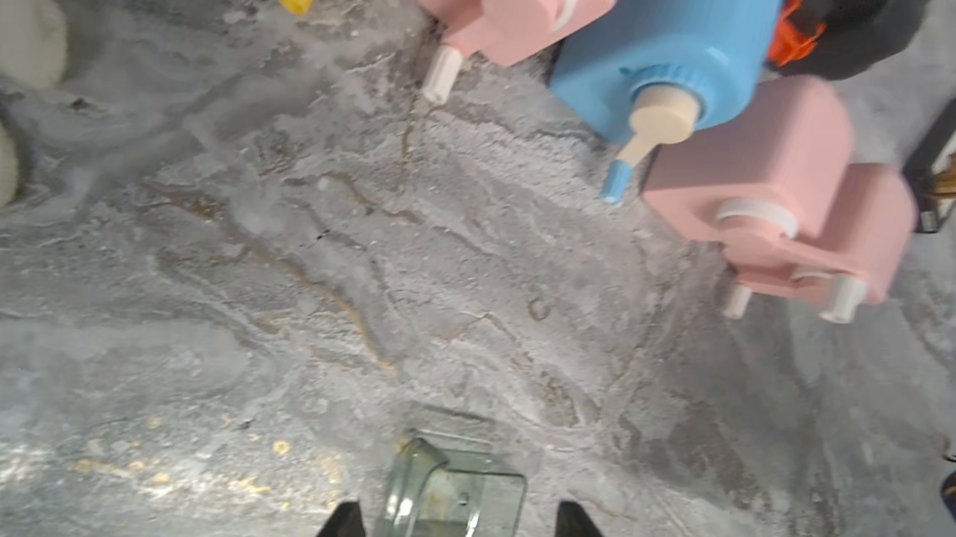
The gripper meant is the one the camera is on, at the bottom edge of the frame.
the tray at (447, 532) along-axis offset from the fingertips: 8.4 cm
